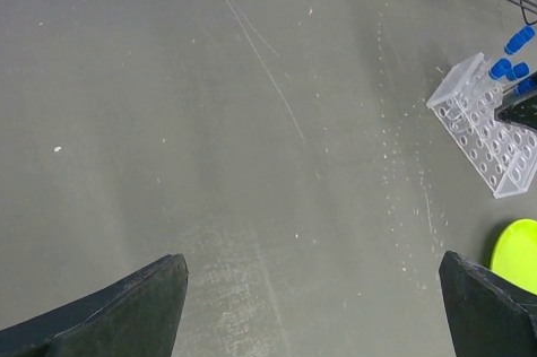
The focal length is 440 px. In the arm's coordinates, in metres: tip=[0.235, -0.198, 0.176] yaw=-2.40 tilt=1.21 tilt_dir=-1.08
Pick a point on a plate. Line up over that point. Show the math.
Plate: at (530, 259)
Going straight down, the gripper lands at: (177, 294)
Error right in the image ≈ 0.383 m
Error up in the image ≈ 0.052 m
Image right, in the arm's axes = (cos(yaw), sin(yaw)) = (cos(-2.40), sin(-2.40)) = (-0.737, -0.675)
Image up, in the arm's axes = (-sin(yaw), cos(yaw)) = (0.675, -0.737)
Move = error right × image right + error up × image up = 0.383 × (-0.737, -0.675) + 0.052 × (0.675, -0.737) = (-0.247, -0.297) m
Target = tip + move = (0.235, -0.198) + (-0.247, -0.297) = (-0.012, -0.495) m
Distance to move = √((-0.247)² + (-0.297)²) = 0.386 m
Lined up before moving (within 0.02 m)? 0.386 ≥ 0.02, so no
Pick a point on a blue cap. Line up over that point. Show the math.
Blue cap: at (502, 66)
Going straight down, the gripper lands at: (177, 294)
Error right in the image ≈ 0.230 m
Error up in the image ≈ 0.192 m
Image right, in the arm's axes = (cos(yaw), sin(yaw)) = (cos(-2.40), sin(-2.40)) = (-0.737, -0.675)
Image up, in the arm's axes = (-sin(yaw), cos(yaw)) = (0.675, -0.737)
Move = error right × image right + error up × image up = 0.230 × (-0.737, -0.675) + 0.192 × (0.675, -0.737) = (-0.040, -0.297) m
Target = tip + move = (0.235, -0.198) + (-0.040, -0.297) = (0.195, -0.495) m
Distance to move = √((-0.040)² + (-0.297)²) = 0.300 m
Lined up before moving (within 0.02 m)? 0.300 ≥ 0.02, so no
